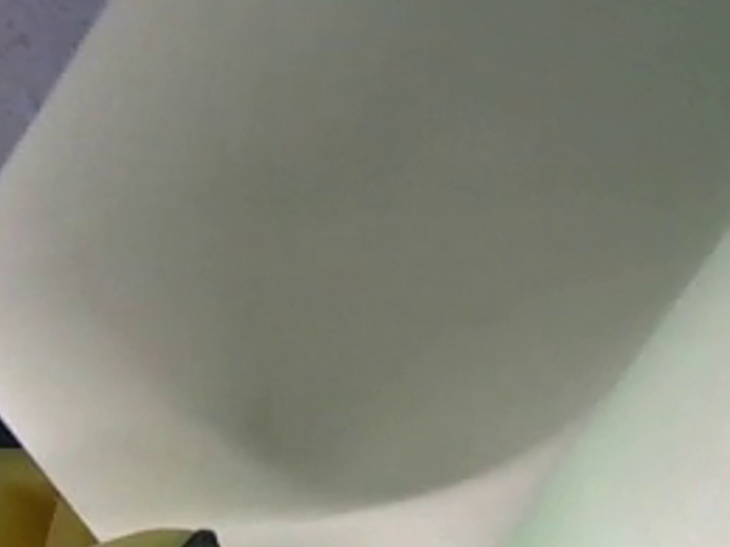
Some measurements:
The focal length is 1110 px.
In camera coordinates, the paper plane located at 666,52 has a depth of eight centimetres.
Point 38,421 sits twelve centimetres from the camera.
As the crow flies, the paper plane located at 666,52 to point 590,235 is two centimetres.
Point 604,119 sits nine centimetres from the camera.
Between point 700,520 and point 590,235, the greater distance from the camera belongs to point 700,520.
